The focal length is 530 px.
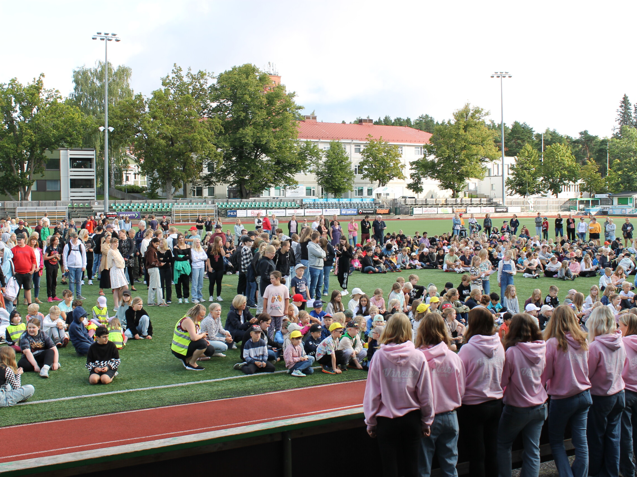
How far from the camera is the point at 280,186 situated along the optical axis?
197 ft

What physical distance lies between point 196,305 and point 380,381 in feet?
18.3

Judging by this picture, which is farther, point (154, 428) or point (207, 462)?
point (154, 428)

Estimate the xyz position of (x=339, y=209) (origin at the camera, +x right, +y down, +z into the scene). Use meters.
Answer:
(1.83, -2.55, 47.27)

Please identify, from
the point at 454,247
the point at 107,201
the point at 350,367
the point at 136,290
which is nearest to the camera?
the point at 350,367

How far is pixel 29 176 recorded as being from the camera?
52563 millimetres

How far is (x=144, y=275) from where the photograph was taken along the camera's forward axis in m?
14.9

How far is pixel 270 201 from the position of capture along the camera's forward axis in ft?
164

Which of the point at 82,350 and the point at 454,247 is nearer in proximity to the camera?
the point at 82,350

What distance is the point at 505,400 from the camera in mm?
4146

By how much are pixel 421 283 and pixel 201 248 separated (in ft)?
24.1

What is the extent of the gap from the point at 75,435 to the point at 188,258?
6.74 metres

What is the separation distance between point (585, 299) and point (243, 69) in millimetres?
45928

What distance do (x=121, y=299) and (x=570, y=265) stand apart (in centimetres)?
1433

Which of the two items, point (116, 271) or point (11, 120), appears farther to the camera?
point (11, 120)

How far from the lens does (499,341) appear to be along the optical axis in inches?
162

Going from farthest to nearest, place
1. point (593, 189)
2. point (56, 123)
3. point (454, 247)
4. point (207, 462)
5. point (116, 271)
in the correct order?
point (593, 189)
point (56, 123)
point (454, 247)
point (116, 271)
point (207, 462)

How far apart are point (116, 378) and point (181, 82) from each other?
48101 millimetres

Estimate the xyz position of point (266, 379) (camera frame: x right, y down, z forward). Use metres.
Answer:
(-0.81, 2.17, 8.23)

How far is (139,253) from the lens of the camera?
14869 mm

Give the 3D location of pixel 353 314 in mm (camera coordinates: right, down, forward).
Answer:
(688, 1494, 10518)

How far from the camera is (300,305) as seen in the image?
11.0 m

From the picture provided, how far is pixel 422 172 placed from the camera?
65610mm
